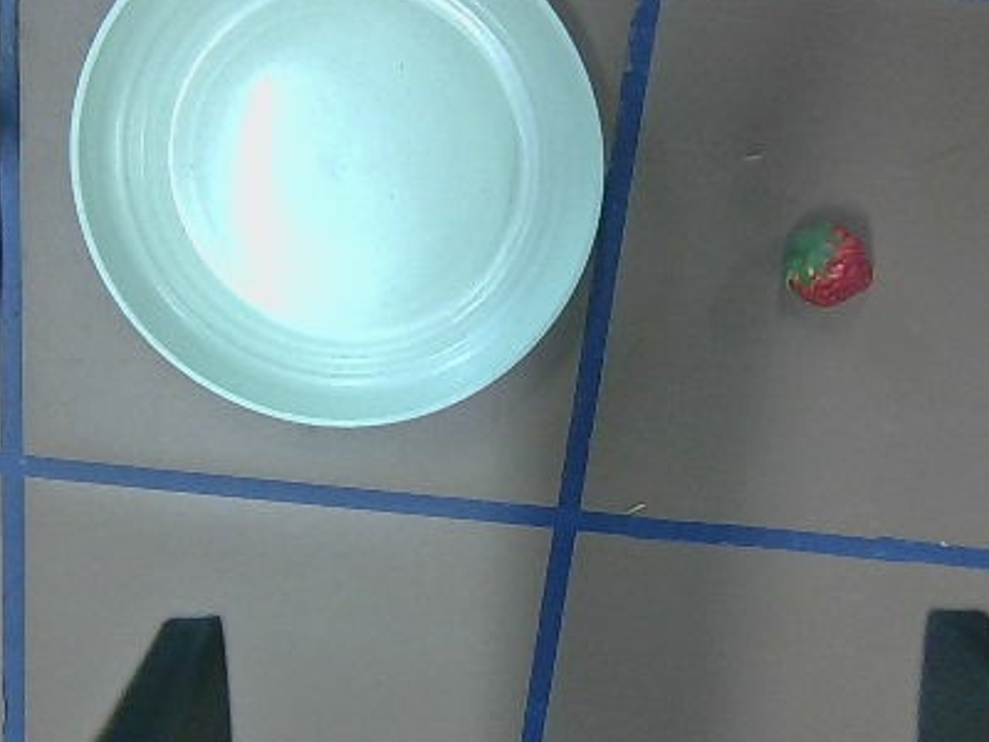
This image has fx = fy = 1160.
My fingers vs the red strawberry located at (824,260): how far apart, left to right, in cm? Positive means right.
10.9
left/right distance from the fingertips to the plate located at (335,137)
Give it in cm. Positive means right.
-7.7
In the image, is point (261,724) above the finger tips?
no
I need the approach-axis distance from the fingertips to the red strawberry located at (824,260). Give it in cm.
29.2
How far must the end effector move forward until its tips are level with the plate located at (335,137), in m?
0.300
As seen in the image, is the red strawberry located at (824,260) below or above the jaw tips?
above
